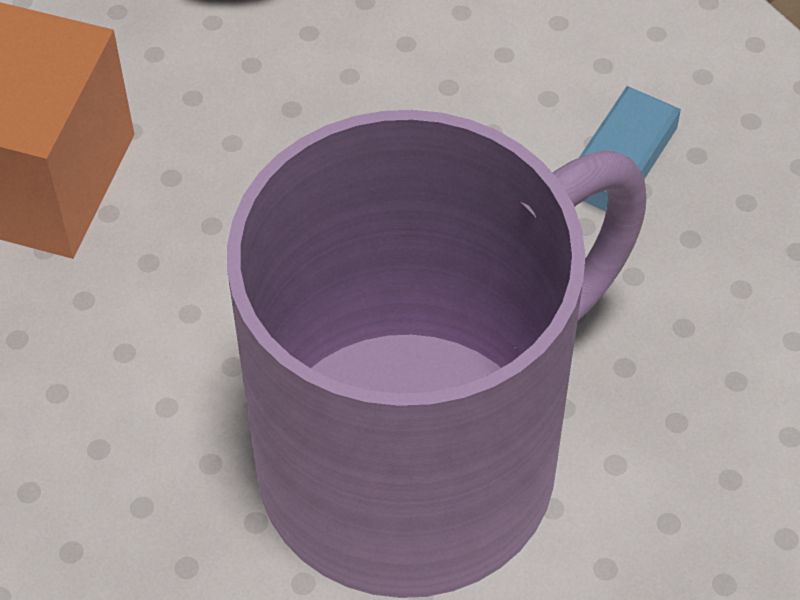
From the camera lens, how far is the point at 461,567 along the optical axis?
47.3 cm

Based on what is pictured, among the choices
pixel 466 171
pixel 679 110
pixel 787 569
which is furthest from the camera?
pixel 679 110

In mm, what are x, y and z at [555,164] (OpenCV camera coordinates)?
(47, -41, 559)

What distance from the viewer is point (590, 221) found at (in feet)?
1.797

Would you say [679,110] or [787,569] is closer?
[787,569]

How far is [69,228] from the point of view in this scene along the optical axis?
0.531 metres

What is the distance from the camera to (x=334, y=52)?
584 millimetres

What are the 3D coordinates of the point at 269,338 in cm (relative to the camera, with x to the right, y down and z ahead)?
(-2.9, 0.8, 40.8)

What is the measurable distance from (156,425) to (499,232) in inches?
4.50

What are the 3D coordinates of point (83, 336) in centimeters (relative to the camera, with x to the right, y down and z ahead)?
(-8.9, 1.0, 52.7)

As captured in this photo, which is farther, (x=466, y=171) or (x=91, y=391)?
(x=91, y=391)

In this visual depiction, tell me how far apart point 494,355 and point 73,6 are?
188mm

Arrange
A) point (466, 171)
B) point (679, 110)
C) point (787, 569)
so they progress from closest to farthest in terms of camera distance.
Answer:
point (466, 171), point (787, 569), point (679, 110)

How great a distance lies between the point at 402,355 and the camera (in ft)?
1.700

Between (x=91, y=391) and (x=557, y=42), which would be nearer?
(x=91, y=391)

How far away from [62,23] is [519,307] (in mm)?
156

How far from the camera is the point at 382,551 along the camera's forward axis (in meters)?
0.461

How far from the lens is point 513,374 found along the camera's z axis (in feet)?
1.322

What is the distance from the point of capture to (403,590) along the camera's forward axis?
0.479 meters

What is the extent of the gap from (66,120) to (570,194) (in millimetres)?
147

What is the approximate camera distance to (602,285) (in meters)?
0.496

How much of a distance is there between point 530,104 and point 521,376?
184 mm

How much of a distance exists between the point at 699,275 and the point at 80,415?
7.10 inches
